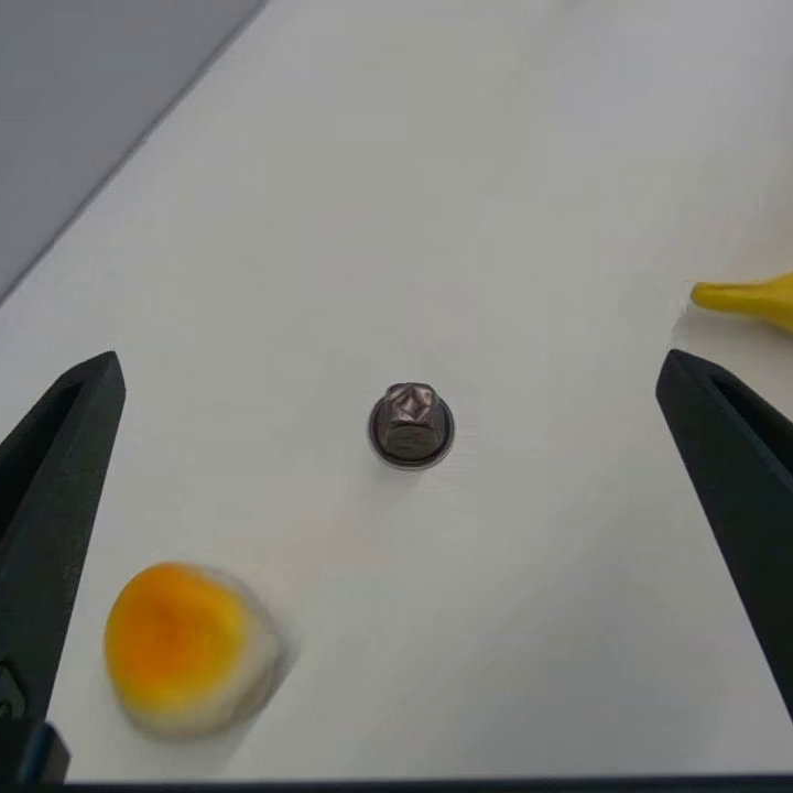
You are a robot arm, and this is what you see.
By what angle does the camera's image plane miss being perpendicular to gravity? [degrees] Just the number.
22
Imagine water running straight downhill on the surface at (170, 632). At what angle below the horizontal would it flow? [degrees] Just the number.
6
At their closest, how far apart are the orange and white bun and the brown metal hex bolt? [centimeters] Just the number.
7.8
